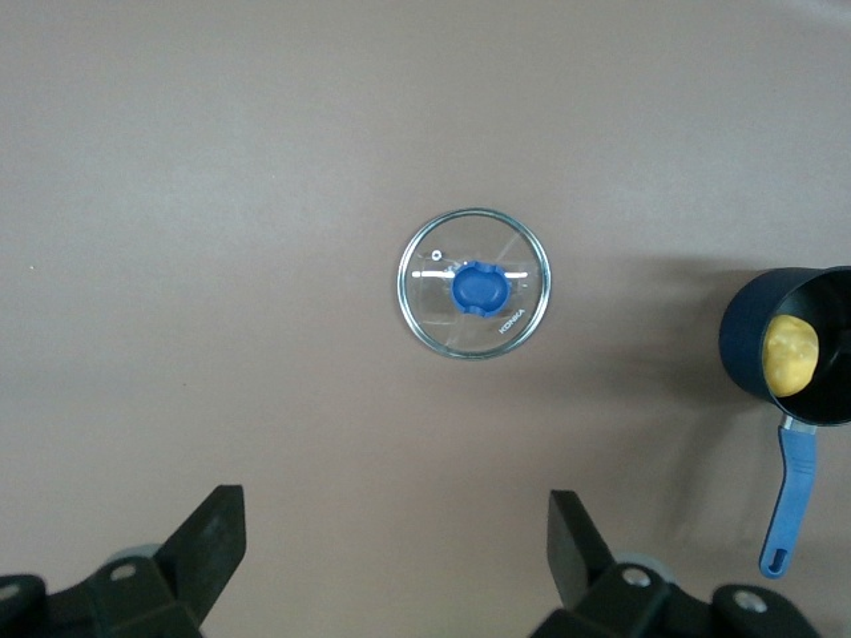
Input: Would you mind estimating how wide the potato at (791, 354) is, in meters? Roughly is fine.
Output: The potato at (791, 354): about 0.06 meters.
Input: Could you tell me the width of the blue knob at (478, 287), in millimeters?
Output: I'd estimate 62 millimeters.
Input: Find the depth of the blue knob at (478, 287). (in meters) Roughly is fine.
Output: The depth is 0.53 meters.
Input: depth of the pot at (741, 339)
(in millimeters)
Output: Maybe 566 millimeters.
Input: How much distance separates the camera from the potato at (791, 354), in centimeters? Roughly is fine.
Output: Depth: 55 centimeters.
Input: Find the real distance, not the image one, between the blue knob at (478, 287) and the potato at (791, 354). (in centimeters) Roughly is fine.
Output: The distance is about 35 centimeters.
